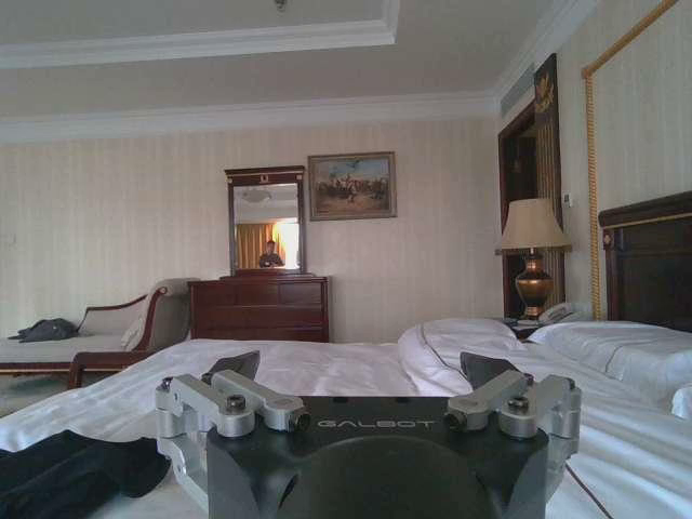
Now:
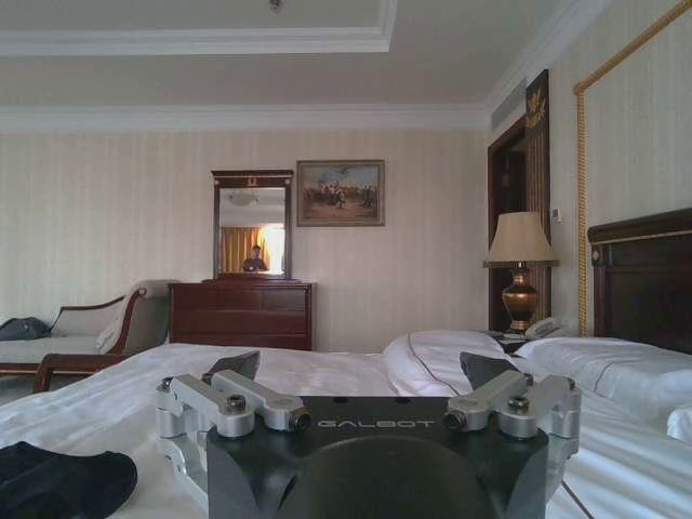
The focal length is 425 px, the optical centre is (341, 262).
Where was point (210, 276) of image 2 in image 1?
[227, 273]
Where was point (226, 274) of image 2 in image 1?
[243, 270]
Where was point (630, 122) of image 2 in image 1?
[639, 104]
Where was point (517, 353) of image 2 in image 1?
[530, 338]
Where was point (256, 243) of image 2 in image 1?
[271, 239]
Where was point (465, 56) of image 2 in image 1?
[471, 44]
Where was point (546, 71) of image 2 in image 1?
[554, 56]
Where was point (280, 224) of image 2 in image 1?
[294, 219]
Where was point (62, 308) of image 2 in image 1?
[87, 309]
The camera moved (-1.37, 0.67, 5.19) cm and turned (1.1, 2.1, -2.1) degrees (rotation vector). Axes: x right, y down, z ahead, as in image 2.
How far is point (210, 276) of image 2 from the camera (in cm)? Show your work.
Match in image 1: (227, 273)
Lens distortion: small
Corrected for the turn = (227, 273) rotated by (-1.1, -2.1, 2.1) degrees = (210, 277)
Disparity in y = 277 − 276 = 1 px, too small to triangulate
Estimated depth ≈ 386.6 cm
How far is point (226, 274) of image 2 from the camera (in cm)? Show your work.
Match in image 1: (243, 270)
Lens distortion: small
Corrected for the turn = (243, 270) rotated by (-1.1, -2.1, 2.1) degrees = (226, 274)
Disparity in x = 226 − 226 = 0 px, too small to triangulate
Estimated depth ≈ 383.7 cm
